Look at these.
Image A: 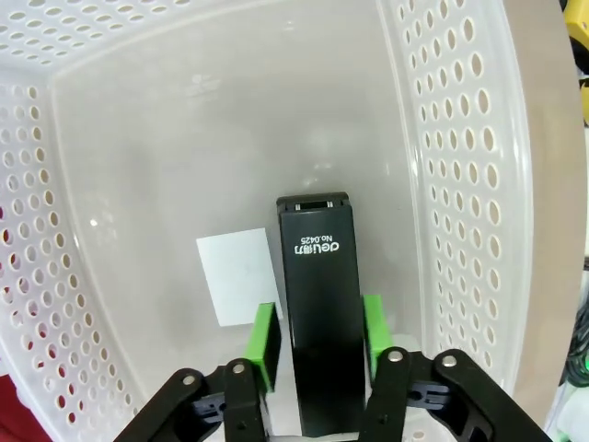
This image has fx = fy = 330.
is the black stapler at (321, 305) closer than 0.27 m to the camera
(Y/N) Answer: Y
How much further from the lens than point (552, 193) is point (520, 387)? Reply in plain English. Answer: Seen from the camera, point (520, 387) lies further off than point (552, 193) by about 0.034 m.
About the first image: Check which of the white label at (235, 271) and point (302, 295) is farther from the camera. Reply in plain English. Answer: Out of the white label at (235, 271) and point (302, 295), the one further from the camera is the white label at (235, 271).
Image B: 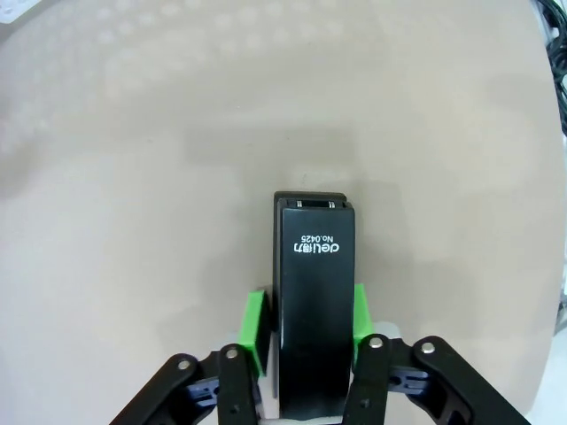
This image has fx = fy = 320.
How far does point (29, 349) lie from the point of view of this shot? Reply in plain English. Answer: From the look of it, point (29, 349) is 0.168 m from the camera.
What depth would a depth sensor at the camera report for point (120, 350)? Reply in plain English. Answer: The depth at point (120, 350) is 0.167 m.
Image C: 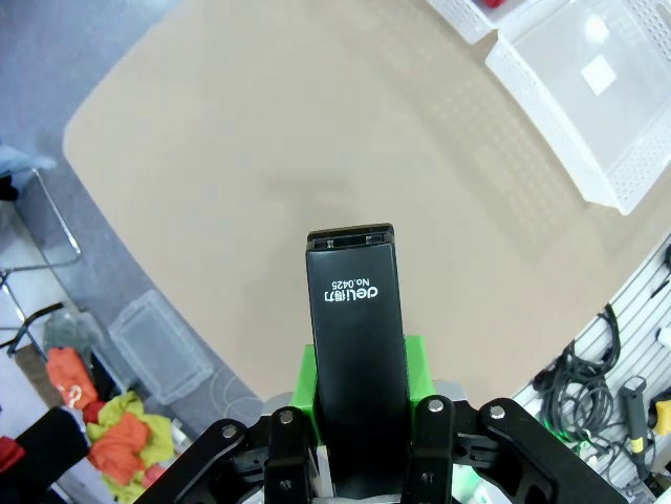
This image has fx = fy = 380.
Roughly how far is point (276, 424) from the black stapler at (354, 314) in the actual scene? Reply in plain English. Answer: The vector from point (276, 424) to the black stapler at (354, 314) has a length of 0.041 m.
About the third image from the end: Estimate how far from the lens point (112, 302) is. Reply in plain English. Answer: Point (112, 302) appears at a camera distance of 0.171 m.
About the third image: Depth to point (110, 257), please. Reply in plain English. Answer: The estimated depth of point (110, 257) from the camera is 1.327 m.
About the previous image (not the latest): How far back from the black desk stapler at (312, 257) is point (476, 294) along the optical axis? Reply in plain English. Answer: Depth-wise, point (476, 294) exceeds the black desk stapler at (312, 257) by 0.049 m.
